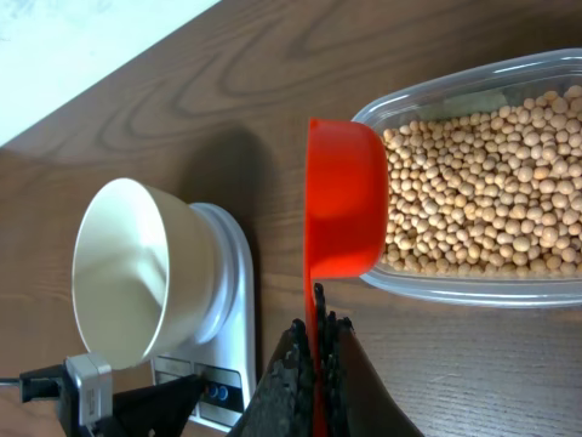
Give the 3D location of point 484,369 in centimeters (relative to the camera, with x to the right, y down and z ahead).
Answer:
(12.6, 9.8, 24.9)

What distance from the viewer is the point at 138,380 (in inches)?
19.60

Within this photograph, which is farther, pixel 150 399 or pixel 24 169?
pixel 24 169

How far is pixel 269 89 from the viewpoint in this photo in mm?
395

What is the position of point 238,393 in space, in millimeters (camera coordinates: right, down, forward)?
(-48, 160, 361)

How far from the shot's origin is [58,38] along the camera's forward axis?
20.78 inches

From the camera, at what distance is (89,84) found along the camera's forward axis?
653 millimetres

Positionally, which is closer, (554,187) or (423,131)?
(554,187)

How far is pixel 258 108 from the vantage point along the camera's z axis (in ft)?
1.317

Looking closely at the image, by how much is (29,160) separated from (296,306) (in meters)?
0.731

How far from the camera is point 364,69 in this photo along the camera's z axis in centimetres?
32.6

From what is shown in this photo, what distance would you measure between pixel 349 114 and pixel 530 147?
0.161 m

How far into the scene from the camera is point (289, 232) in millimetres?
363

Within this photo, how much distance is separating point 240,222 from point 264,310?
3.60 inches

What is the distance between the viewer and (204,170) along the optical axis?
0.449 metres

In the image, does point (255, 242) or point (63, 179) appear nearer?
point (255, 242)

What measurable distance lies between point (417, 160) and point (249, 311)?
21.1 centimetres
